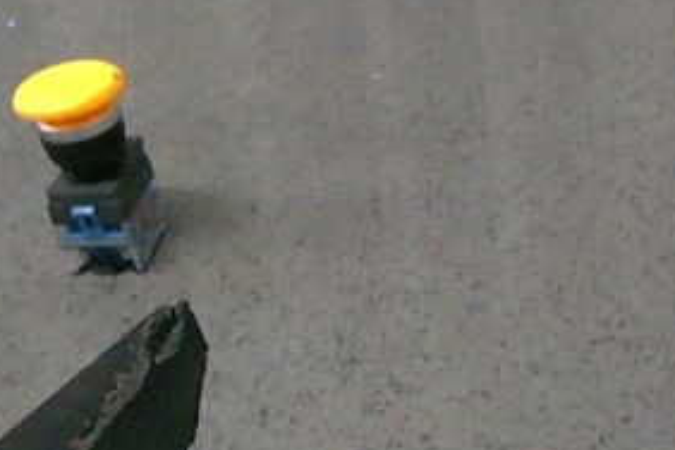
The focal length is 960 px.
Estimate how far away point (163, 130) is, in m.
0.461
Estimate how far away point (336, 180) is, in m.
0.416
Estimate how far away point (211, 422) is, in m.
0.304
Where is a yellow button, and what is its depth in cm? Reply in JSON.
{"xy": [75, 92], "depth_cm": 33.5}
